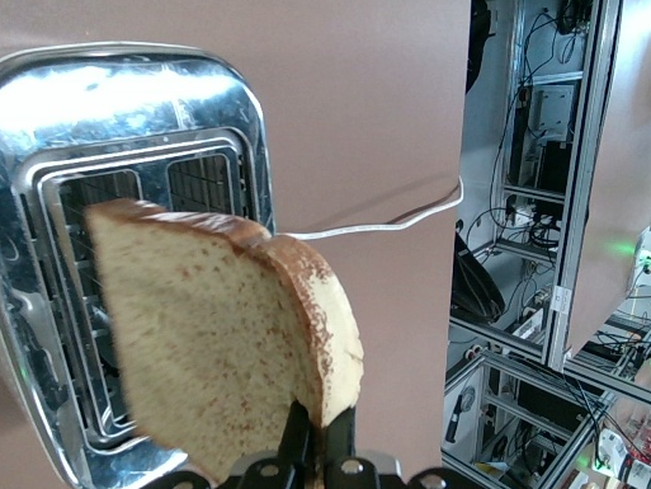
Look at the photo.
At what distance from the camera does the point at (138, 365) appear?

Approximately 0.219 metres.

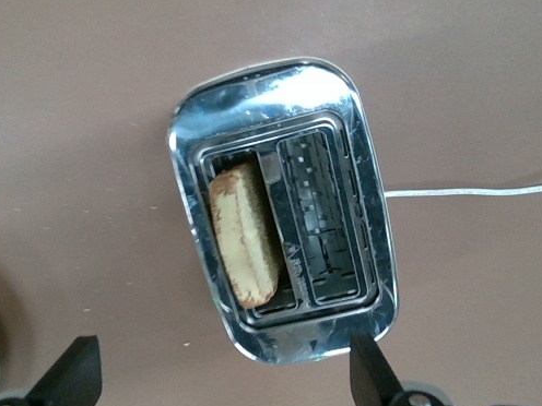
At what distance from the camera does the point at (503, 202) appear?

Approximately 0.512 metres.

